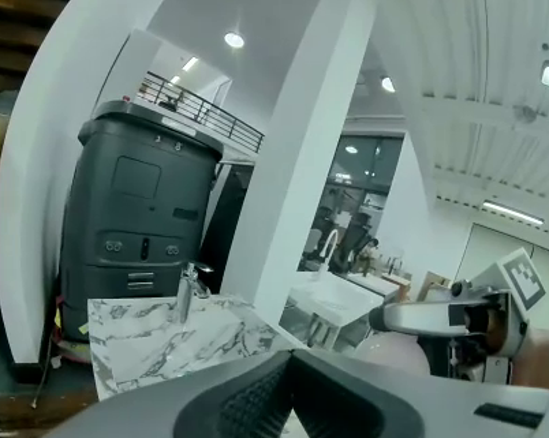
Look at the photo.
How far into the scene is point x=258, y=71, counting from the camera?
About 548 centimetres from the camera.
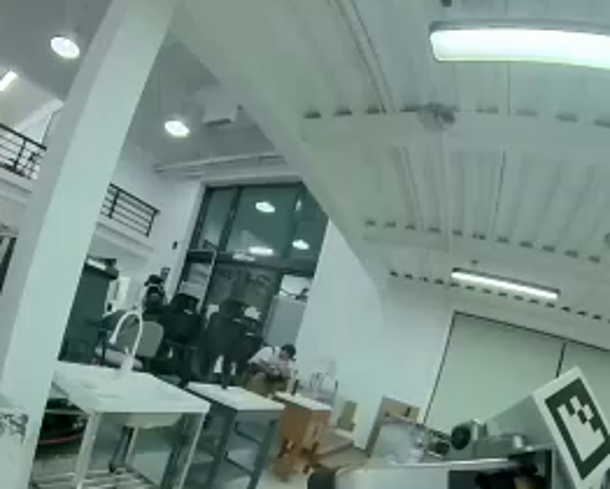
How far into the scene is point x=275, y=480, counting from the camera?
About 266 centimetres from the camera.
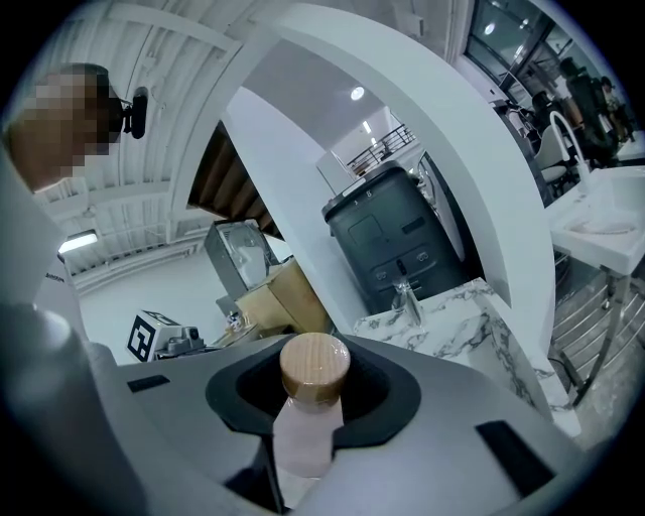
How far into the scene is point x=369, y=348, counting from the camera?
About 8 centimetres from the camera.
